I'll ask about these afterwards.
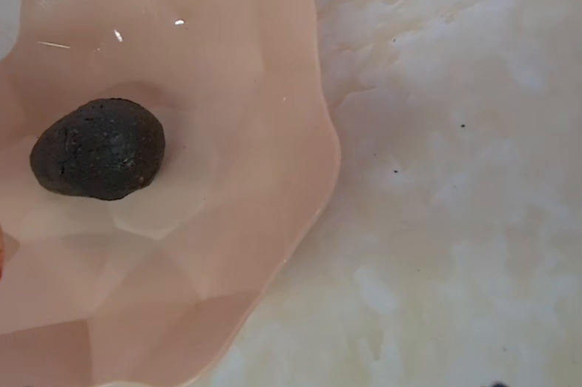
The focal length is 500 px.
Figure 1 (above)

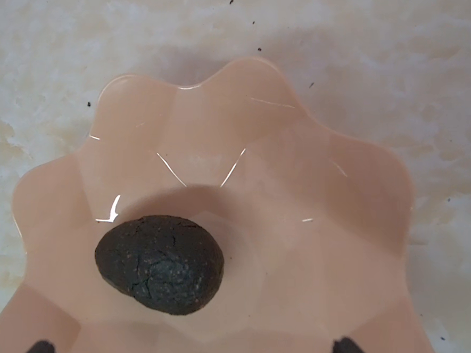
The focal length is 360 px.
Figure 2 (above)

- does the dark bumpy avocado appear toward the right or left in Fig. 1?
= left
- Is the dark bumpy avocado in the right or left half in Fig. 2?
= left
